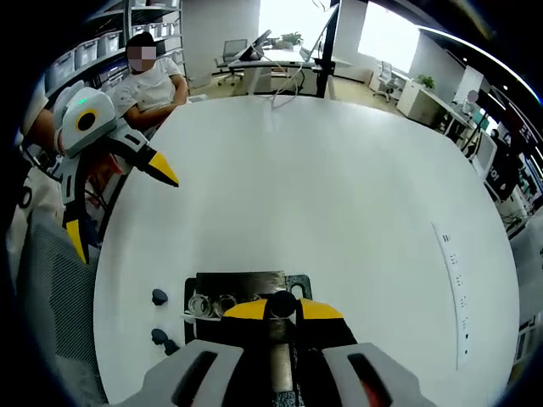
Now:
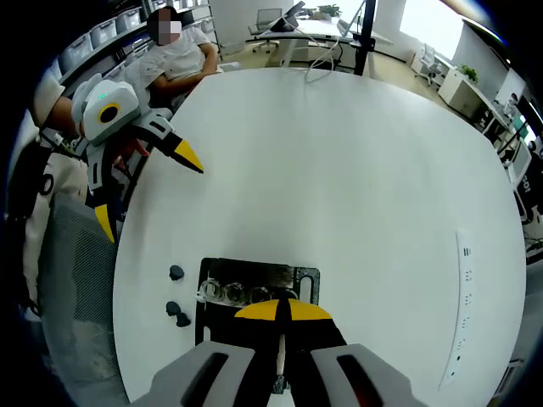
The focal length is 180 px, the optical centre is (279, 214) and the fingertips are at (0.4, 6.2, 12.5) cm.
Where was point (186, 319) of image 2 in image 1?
[175, 346]
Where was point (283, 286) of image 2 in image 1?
[278, 291]
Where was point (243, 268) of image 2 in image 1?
[232, 280]
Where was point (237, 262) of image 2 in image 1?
[225, 275]
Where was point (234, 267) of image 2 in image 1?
[222, 281]
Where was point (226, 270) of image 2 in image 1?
[214, 285]
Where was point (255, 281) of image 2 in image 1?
[247, 290]
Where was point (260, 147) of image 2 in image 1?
[233, 167]
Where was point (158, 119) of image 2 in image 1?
[133, 132]
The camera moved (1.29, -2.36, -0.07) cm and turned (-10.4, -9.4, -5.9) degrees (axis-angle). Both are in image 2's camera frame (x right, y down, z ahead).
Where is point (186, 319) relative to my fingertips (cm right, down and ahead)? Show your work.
Match in image 1: (175, 346)
Lens distortion: too large to triangulate
Depth by eye: about 16.8 cm
Right of the camera: about -11.1 cm
Down from the camera: about 12.7 cm
From the fingertips = (right, down, depth) - fingertips = (-11.1, 12.7, 16.8) - (0.4, 6.2, 12.5) = (-11.5, 6.5, 4.3) cm
Would the fingertips close on that exact spot? no
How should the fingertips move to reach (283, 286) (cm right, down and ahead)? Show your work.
Match in image 1: (278, 291)
Lens distortion: small
With the camera's turn undone = (278, 291) rotated by (10.4, 9.4, 5.9) degrees = (301, 256)
Disparity in y = 256 - 286 = -30 px
Pixels from centre = 256 - 214 = 42 px
Depth = (focal length * move down - pixels from centre * move ahead) / disparity = (180 * (-2.36) - 42 * (-0.07)) / (-30) = (-424.8 - (-2.94)) / (-30) = -421.86 / (-30) = 14.1 cm
Right of the camera: about 0.4 cm
Down from the camera: about 6.0 cm
From the fingertips = (right, down, depth) - fingertips = (0.4, 6.0, 14.1) - (0.4, 6.2, 12.5) = (0.0, -0.2, 1.6) cm
Would the fingertips close on that exact spot? no
